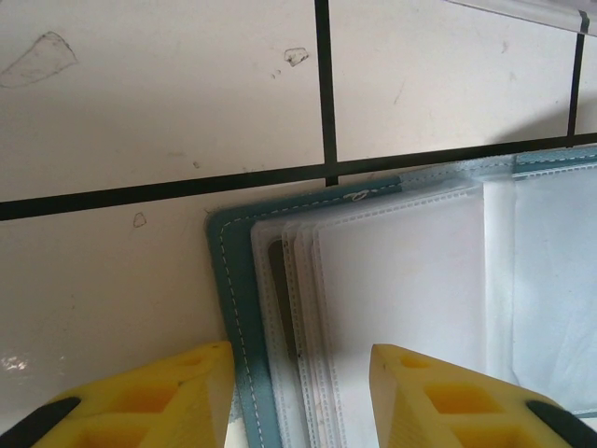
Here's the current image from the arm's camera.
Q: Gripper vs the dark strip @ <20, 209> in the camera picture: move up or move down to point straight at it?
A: up
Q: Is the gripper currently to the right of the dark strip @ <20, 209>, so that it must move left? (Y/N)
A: Y
